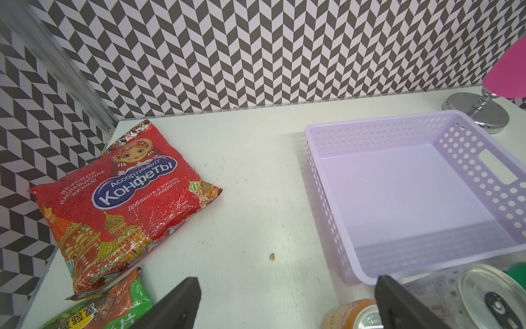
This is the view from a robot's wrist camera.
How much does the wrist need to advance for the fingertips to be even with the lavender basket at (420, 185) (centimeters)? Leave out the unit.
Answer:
26.7
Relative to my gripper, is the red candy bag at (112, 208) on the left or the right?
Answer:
left
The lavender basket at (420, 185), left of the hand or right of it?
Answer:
right
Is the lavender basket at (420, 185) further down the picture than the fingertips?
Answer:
no
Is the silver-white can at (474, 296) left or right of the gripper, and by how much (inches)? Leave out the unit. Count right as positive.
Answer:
+6.0
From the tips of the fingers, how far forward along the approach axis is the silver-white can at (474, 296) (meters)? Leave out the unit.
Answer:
0.026
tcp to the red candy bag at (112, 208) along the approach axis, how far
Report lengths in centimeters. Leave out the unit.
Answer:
17.7
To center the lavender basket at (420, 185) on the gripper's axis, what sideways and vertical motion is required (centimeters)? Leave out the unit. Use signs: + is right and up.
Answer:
+28.9, -9.7
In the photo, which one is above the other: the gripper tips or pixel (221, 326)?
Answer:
the gripper tips
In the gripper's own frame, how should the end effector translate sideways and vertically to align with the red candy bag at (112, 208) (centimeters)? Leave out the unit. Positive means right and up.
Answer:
-26.5, -8.5
